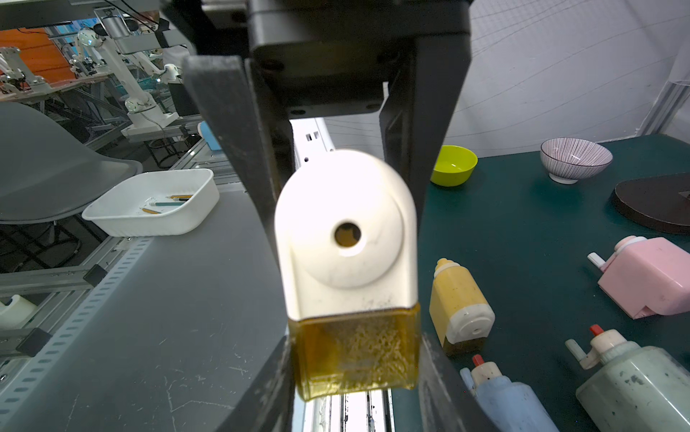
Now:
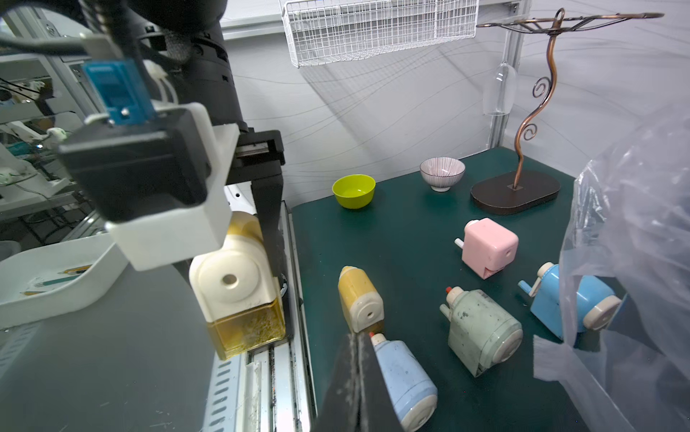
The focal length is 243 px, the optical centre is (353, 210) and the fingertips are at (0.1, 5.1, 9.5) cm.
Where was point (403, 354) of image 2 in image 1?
[536, 410]
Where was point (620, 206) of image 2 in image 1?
out of view
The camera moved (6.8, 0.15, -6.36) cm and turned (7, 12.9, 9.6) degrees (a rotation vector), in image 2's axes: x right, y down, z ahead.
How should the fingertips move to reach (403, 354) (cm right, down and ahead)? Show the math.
In image 1: (536, 410)
Lens distortion: small
Without the rotation = (536, 410) rotated by (-7, -12.9, -9.6) degrees = (504, 401)
Parallax in x = 504 - 403 = 101 px
Pixels from centre = 504 - 353 = 151 px
Depth = (focal length · move right - pixels from centre · move ahead) / parallax = (243 · 6.8 - 151 · (-6.36)) / 101 = (1652.4 - (-960.36)) / 101 = 2612.76 / 101 = 25.9 cm
Right of the camera ≈ 5.2 cm
Down from the camera ≈ 14.3 cm
From the fingertips = (right, down, depth) - fingertips = (5.2, 14.3, 25.9) - (0.1, 5.1, 9.5) = (5.1, 9.2, 16.4) cm
Is that point where the fingertips would close? no
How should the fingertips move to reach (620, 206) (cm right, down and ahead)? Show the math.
In image 1: out of view, so can't triangulate
Estimated depth ≈ 15.0 cm
Right of the camera = (x - centre x) · depth / focal length = (620 - 353) · 15.0 / 243 = 16.5 cm
Down from the camera = (y - centre y) · depth / focal length = (206 - 210) · 15.0 / 243 = -0.2 cm
From the fingertips = (right, down, depth) - fingertips = (16.5, -0.2, 15.0) - (0.1, 5.1, 9.5) = (16.4, -5.3, 5.5) cm
Is that point where the fingertips would close? no
